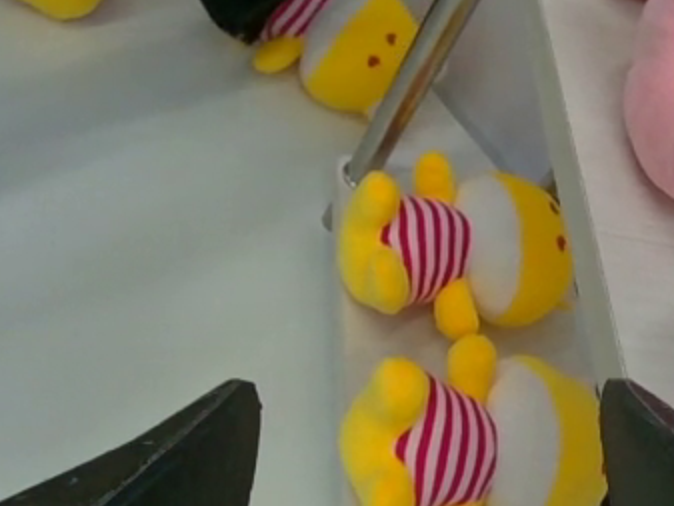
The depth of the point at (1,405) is 52.2 cm.
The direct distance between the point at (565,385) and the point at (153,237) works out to 32.7 cm.
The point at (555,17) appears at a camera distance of 33.4 cm.
